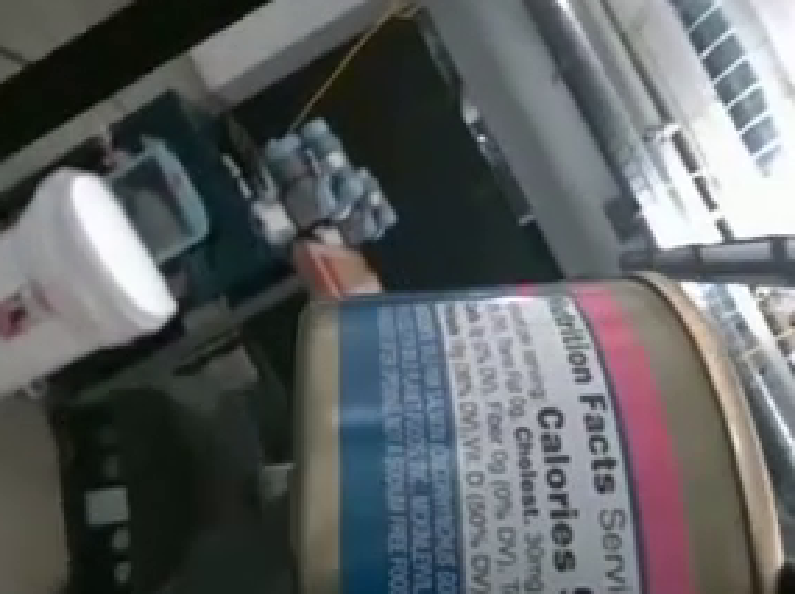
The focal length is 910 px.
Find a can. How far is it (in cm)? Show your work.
Pixel: (536, 506)
Edge pixels: (300, 570), (777, 565)
Apparent span = √((777 - 300)² + (570 - 565)²) = 477 px
True span ≈ 4.1 cm
Distance = focal length × true span / apparent span = 910 × 4.1 / 477 = 7.8 cm
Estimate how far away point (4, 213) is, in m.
2.674
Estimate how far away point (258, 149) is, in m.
3.164
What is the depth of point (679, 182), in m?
4.729
